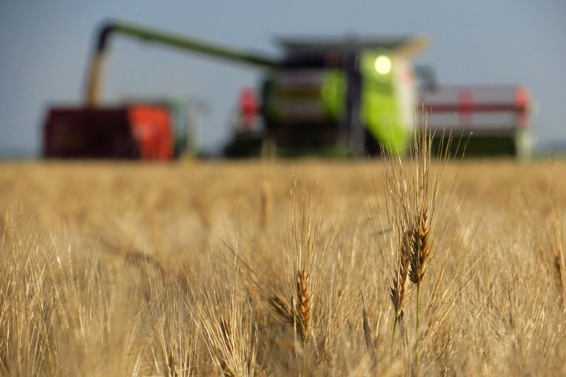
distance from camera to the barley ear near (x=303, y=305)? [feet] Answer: Roughly 4.2 feet
